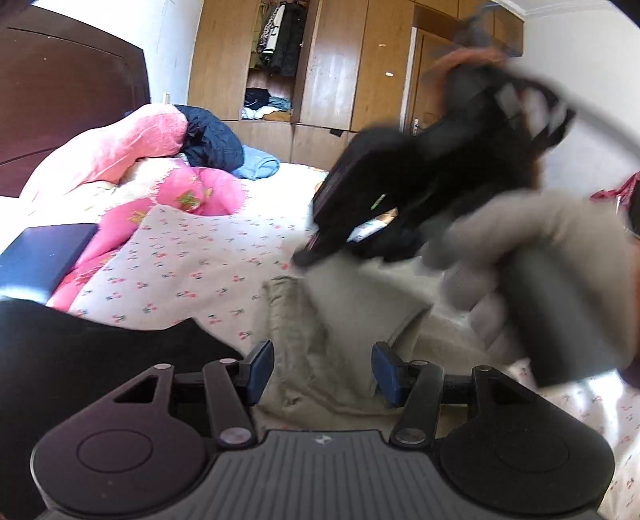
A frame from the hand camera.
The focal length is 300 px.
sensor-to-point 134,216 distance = 406mm
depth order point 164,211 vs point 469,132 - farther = Point 164,211
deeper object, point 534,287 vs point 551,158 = Point 551,158
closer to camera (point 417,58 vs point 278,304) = Point 278,304
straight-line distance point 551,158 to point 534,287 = 2730mm
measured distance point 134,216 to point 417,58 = 3045mm
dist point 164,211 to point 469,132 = 491mm
